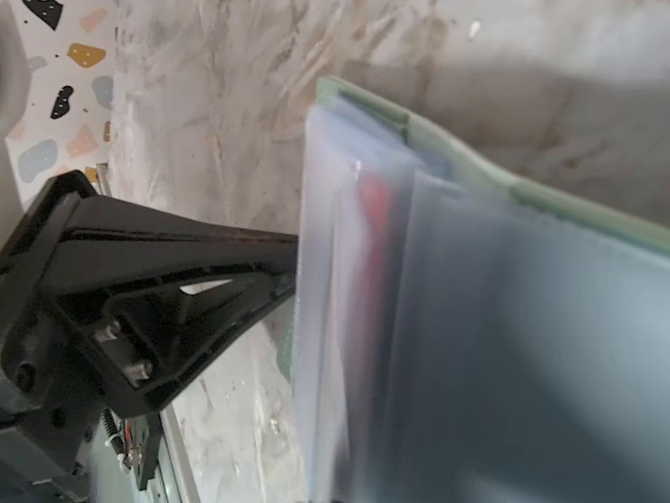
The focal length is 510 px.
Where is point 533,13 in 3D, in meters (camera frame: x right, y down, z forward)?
(0.040, -0.046, 0.105)

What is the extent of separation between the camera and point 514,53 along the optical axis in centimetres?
10.9

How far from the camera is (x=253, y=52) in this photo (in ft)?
0.740

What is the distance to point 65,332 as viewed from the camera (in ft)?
0.503

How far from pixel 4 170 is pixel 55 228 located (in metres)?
0.023

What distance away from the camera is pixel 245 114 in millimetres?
235

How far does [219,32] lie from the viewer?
26.4 cm

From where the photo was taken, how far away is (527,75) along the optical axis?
10.7 centimetres

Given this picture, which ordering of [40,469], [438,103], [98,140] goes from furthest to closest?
[98,140] → [40,469] → [438,103]

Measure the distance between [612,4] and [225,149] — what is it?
0.196 m

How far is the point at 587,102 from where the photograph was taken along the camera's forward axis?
0.314ft

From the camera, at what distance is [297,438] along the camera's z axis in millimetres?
192

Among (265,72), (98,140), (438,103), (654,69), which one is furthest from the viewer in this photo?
(98,140)

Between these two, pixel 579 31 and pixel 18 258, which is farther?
pixel 18 258

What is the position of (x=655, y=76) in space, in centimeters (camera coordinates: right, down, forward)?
(5.3, -2.7, 8.6)

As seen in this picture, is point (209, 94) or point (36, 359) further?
point (209, 94)

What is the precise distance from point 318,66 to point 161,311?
0.098m

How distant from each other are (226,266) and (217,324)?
2.9cm

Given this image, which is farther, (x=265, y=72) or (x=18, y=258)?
(x=265, y=72)

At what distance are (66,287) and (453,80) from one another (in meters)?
0.120

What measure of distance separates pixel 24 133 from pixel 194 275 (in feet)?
1.890

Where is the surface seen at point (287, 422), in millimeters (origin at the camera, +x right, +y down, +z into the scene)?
(-19, 61, 199)

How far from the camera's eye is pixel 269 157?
21.3 cm
